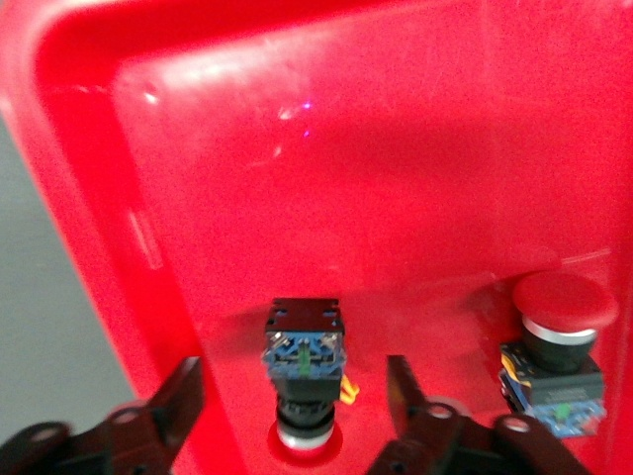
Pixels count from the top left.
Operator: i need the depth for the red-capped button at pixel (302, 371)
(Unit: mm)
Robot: I'd estimate 168 mm.
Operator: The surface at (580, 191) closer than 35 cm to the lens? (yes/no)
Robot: yes
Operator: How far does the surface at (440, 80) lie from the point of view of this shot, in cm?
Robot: About 15 cm from the camera.
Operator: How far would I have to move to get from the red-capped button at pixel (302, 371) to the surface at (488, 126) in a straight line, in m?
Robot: Around 0.13 m, point to point.
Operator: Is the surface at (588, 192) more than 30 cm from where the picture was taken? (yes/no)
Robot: no
